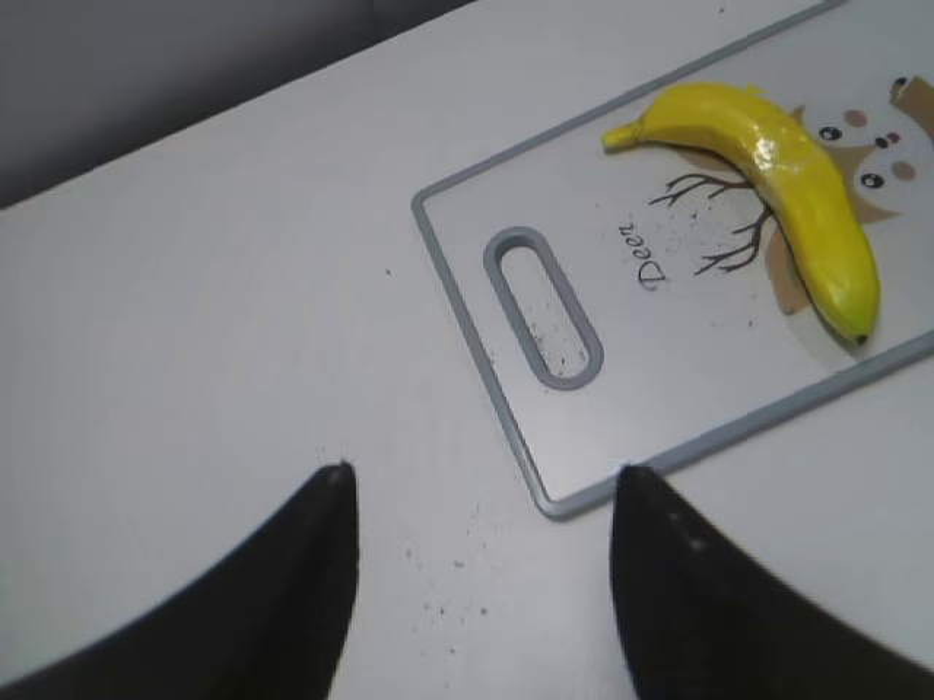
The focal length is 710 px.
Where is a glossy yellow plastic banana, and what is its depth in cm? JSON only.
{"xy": [724, 120], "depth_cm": 40.2}
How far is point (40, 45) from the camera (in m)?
0.51
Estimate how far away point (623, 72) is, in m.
0.48
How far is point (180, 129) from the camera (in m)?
0.59
